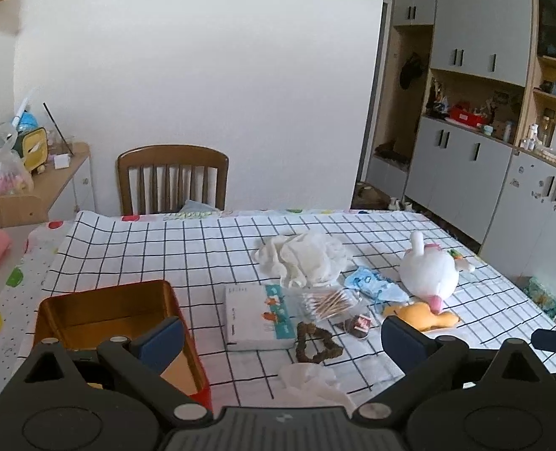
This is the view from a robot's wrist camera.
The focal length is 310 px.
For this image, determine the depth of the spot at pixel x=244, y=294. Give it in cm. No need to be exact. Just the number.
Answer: 44
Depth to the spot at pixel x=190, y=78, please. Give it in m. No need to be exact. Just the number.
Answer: 1.13
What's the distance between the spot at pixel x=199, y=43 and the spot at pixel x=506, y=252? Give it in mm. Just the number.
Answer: 2293
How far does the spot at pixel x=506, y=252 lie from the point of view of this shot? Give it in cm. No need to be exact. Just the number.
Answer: 184
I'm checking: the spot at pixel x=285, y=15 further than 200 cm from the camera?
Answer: No
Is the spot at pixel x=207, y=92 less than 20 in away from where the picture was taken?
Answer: No
